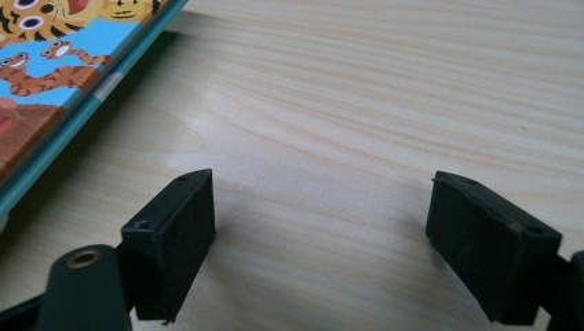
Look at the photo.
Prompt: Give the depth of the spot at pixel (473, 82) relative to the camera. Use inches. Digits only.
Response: 5.5

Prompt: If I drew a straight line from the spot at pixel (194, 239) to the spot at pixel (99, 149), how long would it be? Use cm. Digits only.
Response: 7.4

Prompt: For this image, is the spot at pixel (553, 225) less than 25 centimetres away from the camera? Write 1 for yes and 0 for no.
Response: 1

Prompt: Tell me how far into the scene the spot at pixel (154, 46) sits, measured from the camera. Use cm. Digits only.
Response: 15.2

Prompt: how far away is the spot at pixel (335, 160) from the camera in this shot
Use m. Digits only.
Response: 0.118

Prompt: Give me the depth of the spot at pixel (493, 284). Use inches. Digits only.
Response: 2.6

